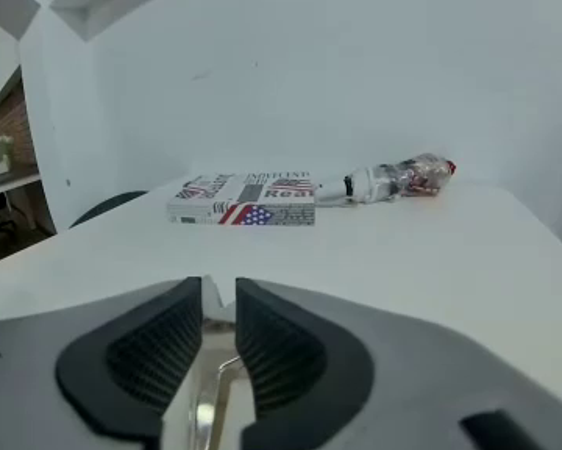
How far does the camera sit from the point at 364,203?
1.443 ft

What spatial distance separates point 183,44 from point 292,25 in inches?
12.43

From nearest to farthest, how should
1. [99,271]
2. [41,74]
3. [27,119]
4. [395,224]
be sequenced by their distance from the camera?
[99,271]
[395,224]
[41,74]
[27,119]

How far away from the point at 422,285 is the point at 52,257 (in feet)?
1.68

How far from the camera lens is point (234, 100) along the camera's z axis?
52.8 centimetres

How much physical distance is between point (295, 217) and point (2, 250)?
2.70 metres

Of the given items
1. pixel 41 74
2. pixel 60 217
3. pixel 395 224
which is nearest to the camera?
pixel 395 224

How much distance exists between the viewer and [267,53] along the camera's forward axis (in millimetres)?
452

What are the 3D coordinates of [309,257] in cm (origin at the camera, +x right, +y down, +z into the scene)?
(3.7, 4.1, 31.9)

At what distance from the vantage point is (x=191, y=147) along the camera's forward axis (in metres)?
0.63

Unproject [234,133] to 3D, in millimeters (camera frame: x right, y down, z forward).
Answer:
(-114, -235, 571)

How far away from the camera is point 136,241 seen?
341 mm

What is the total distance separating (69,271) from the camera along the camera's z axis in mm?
257

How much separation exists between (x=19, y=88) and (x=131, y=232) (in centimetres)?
206.3

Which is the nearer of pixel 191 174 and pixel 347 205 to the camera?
pixel 347 205

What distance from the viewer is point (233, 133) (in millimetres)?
573

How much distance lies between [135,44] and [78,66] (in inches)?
12.97

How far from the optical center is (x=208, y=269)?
0.968 feet

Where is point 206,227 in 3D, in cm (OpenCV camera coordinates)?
(-12.2, 0.7, 38.6)

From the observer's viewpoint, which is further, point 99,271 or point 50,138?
point 50,138

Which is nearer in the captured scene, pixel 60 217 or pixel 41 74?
pixel 41 74

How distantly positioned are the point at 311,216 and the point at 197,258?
183 mm

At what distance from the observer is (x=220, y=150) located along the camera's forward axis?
1.991ft
